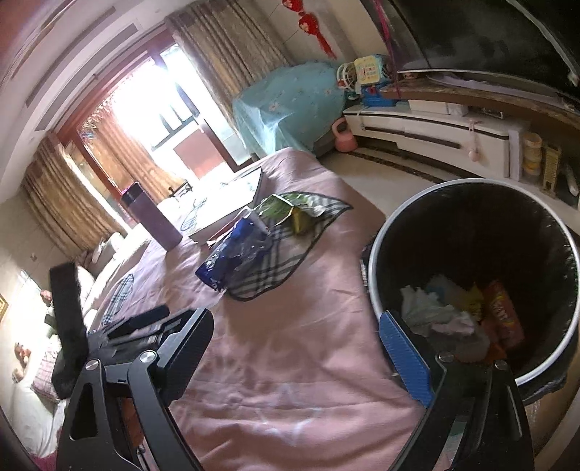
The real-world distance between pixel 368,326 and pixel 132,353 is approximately 0.6 feet.
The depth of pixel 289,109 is 4.5 feet.
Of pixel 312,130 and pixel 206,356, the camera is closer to pixel 206,356.
